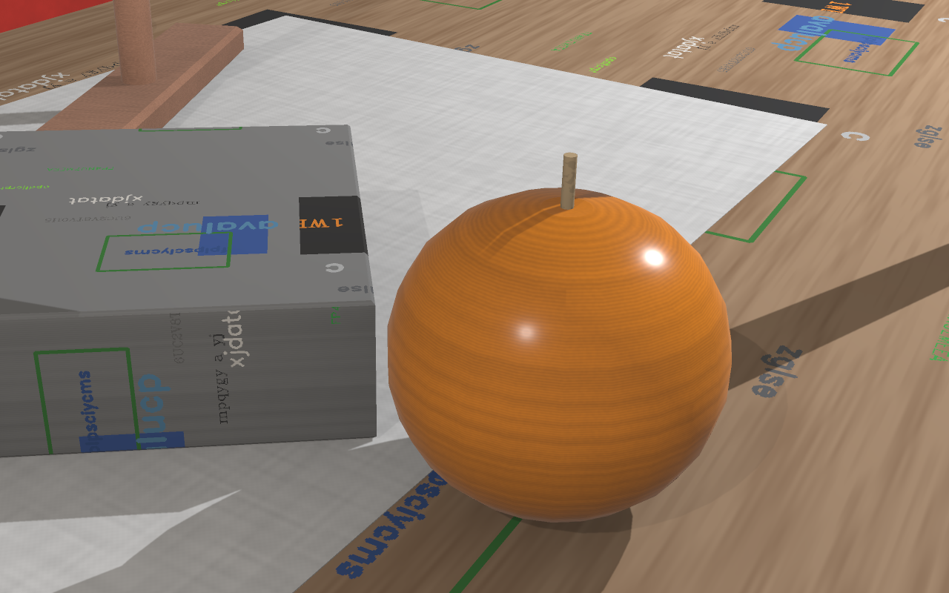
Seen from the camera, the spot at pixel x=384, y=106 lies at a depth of 466 mm.
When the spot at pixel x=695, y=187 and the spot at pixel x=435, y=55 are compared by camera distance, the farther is the spot at pixel x=435, y=55.
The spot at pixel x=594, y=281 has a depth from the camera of 212 mm.
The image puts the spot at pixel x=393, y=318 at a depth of 235 mm.
